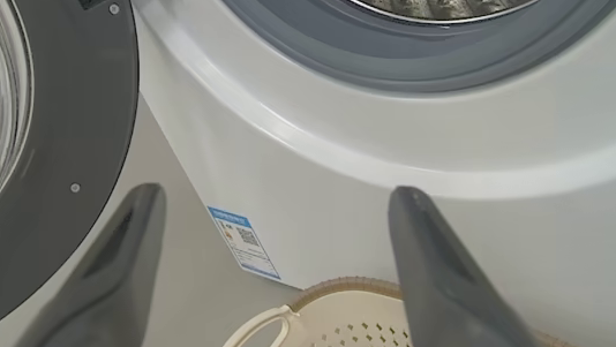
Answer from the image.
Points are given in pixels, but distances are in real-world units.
How distant is the spot at [324, 145] from the spot at [330, 326]? -> around 6.1 inches
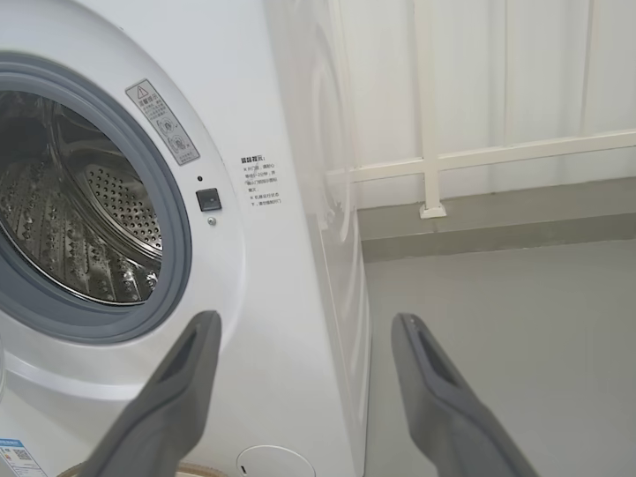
How distant is the spot at [271, 190] from the spot at [453, 227]? -> around 32.0 inches
